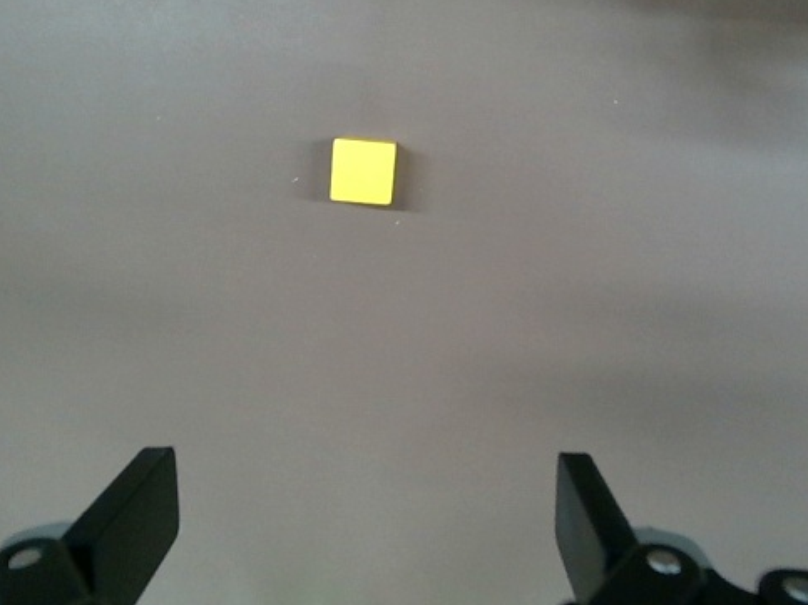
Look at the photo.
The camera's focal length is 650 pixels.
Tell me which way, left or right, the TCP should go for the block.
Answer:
Should be left.
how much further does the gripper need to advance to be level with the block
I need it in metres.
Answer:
0.367 m ahead.
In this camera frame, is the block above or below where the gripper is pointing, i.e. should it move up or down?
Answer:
Camera frame says up.
